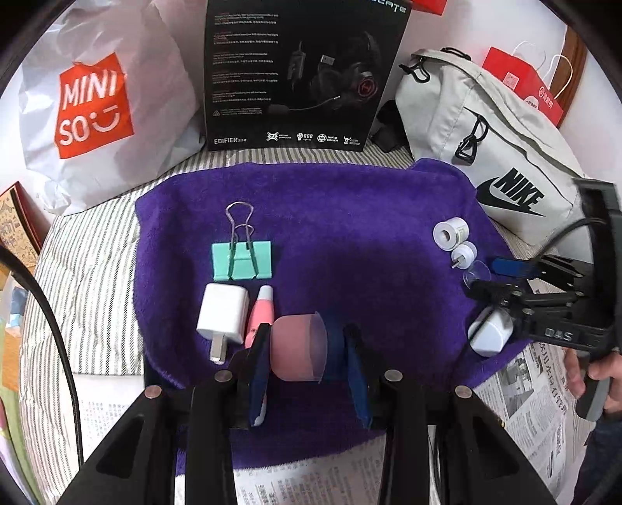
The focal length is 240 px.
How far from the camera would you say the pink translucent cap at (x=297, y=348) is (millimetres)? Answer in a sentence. The pink translucent cap at (x=297, y=348) sits 106 millimetres from the camera.
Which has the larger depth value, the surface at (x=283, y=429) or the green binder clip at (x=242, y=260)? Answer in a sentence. Of the surface at (x=283, y=429) and the green binder clip at (x=242, y=260), the one sitting further away is the green binder clip at (x=242, y=260).
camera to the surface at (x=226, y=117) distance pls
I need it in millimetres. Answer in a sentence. Looking through the camera, the surface at (x=226, y=117) is about 220 millimetres away.
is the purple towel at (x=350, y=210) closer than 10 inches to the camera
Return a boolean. true
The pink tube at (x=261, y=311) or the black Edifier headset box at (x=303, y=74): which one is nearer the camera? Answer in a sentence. Between the black Edifier headset box at (x=303, y=74) and the pink tube at (x=261, y=311), the nearer to the camera turns out to be the pink tube.
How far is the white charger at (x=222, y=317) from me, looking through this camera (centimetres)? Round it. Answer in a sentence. From the viewpoint of this photo, the white charger at (x=222, y=317) is 12 centimetres away.
